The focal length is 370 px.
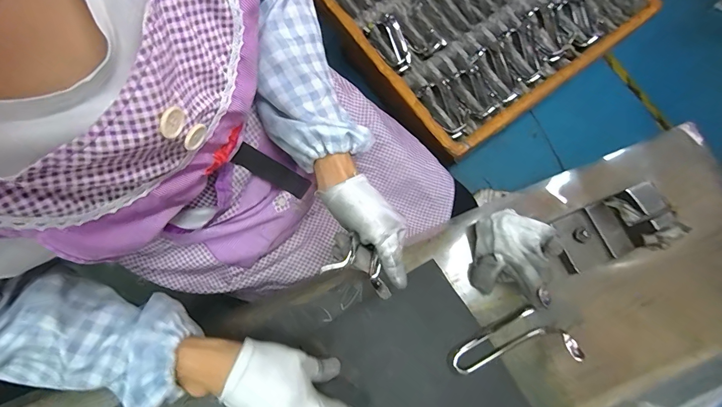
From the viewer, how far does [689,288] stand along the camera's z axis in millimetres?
427

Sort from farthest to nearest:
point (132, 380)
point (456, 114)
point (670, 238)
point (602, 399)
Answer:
1. point (456, 114)
2. point (602, 399)
3. point (670, 238)
4. point (132, 380)

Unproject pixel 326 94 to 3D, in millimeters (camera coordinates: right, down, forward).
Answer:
(-34, -108, 372)

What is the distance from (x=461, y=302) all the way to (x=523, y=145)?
1059 millimetres

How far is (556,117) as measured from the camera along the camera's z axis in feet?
4.30

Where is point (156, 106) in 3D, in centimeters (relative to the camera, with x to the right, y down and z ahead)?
(-11.5, -5.4, 20.9)

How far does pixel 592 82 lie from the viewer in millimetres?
1327

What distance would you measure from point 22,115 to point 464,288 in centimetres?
40.5

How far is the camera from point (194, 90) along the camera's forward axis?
248mm

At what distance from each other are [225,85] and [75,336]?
0.26m

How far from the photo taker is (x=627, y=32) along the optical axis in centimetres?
76.9

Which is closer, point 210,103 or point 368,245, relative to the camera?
point 210,103

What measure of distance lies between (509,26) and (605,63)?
0.82 metres

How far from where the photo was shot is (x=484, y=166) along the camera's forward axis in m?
1.31

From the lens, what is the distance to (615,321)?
1.387 feet

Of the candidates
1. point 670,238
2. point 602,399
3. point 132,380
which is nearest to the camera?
point 132,380

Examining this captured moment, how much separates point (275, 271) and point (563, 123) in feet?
3.99

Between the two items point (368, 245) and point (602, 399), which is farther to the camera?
point (602, 399)

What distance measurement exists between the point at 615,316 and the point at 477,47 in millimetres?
560

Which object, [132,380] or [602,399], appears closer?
[132,380]

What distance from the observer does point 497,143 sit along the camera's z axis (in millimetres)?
1327

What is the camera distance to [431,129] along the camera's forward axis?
2.370ft

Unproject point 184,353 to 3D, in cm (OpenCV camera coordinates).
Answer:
(-15.5, 13.2, 32.9)
